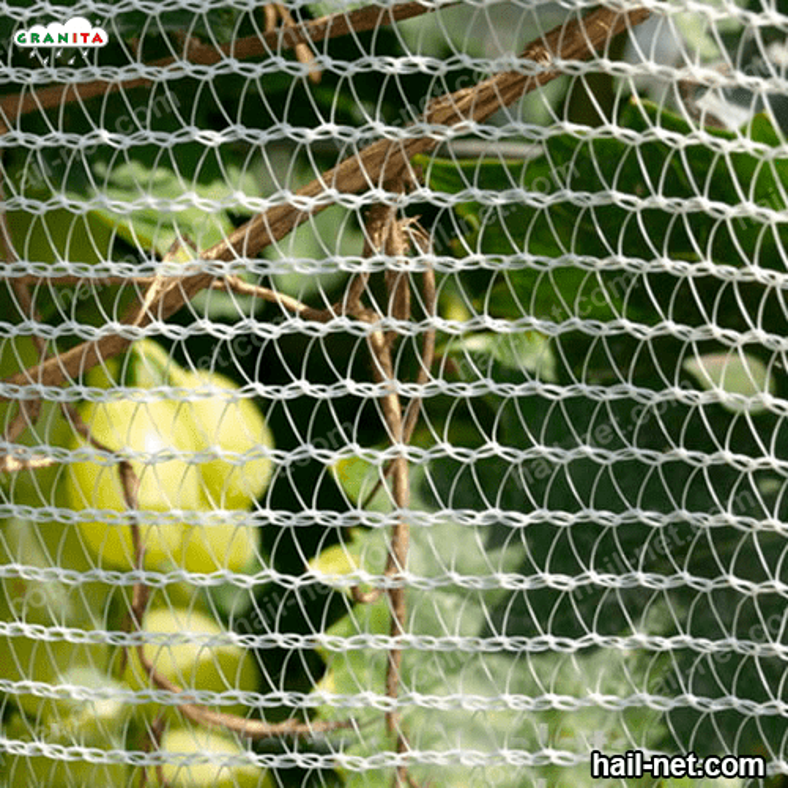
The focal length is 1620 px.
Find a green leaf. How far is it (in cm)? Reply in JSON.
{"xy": [156, 216], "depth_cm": 61.5}
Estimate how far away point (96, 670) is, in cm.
62.2
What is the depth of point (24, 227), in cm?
61.2
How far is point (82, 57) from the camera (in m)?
0.585
